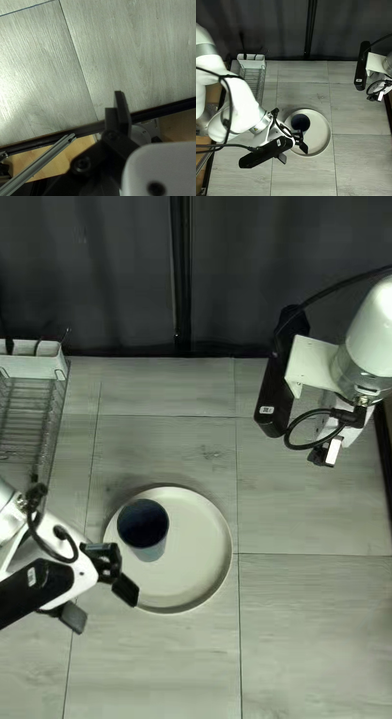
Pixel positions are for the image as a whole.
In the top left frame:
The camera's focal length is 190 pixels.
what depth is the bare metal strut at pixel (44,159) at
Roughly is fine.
Approx. 18 in

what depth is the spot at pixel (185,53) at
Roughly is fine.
Approx. 18 in

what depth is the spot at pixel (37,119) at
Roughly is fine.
Approx. 20 in

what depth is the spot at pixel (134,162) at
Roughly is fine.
Approx. 3 in

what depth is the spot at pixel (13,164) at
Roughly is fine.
Approx. 23 in

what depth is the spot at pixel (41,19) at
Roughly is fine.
Approx. 16 in

